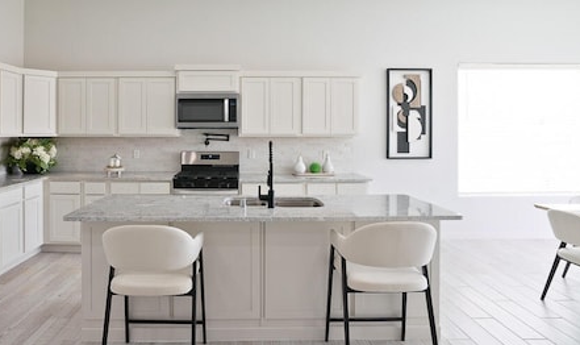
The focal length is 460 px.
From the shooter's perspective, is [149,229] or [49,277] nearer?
[149,229]

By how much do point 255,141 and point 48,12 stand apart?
302 cm

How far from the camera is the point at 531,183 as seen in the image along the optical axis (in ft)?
20.3

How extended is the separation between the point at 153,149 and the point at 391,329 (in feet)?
11.7

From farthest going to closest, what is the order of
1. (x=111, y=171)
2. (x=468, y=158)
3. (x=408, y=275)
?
(x=468, y=158), (x=111, y=171), (x=408, y=275)

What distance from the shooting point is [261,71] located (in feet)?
17.0

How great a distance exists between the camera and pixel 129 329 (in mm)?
2866

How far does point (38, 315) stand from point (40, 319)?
0.28ft

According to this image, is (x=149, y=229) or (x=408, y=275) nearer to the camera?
(x=149, y=229)

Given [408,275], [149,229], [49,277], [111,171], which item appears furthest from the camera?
[111,171]

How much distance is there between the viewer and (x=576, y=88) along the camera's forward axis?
241 inches

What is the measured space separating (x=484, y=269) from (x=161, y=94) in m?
3.84

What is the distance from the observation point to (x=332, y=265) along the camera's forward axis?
2.88 meters

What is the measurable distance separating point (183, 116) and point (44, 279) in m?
2.18

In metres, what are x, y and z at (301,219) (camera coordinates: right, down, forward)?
(0.06, 0.26, 2.63)

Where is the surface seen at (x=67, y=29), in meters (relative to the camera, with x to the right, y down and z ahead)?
(-2.74, -1.76, 5.27)

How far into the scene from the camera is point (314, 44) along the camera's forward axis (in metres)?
5.60

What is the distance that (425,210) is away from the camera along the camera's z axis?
118 inches

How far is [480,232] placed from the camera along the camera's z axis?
603 cm

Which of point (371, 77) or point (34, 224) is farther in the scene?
point (371, 77)

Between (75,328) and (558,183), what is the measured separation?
5.86 m

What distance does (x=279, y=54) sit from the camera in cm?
556

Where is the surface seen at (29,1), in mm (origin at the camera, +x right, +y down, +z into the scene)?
(-3198, -2091, 5188)
